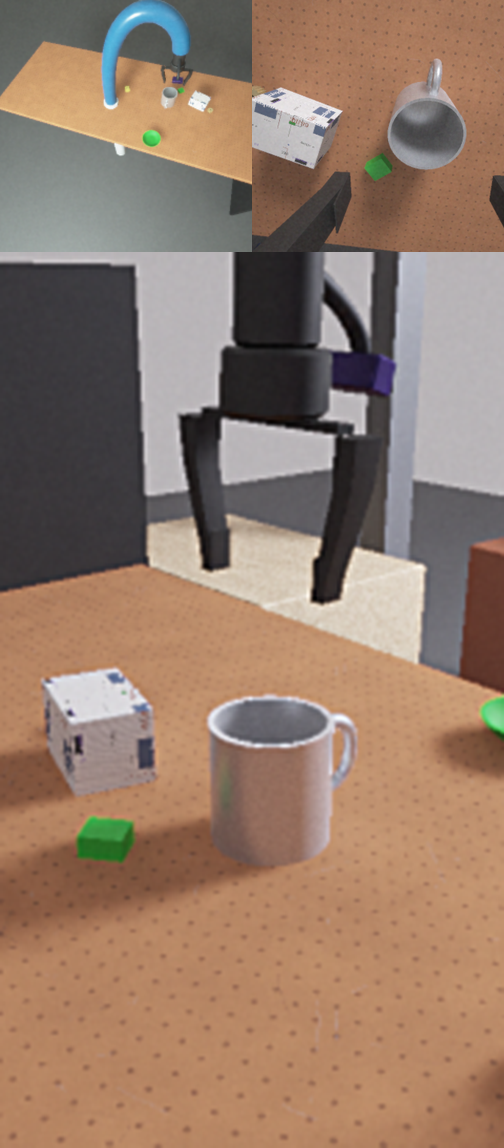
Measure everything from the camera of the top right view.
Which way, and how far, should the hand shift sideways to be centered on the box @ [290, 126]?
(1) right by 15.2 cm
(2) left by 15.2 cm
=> (2)
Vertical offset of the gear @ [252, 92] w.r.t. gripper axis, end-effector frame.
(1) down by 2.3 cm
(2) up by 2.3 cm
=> (2)
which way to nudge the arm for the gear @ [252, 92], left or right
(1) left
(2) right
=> (1)
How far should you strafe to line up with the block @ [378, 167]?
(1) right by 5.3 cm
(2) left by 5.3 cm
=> (2)
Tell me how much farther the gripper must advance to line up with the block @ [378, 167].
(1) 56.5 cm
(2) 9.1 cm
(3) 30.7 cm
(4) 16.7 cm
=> (4)
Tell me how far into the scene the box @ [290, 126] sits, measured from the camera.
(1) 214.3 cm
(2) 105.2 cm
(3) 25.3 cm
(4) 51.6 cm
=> (3)
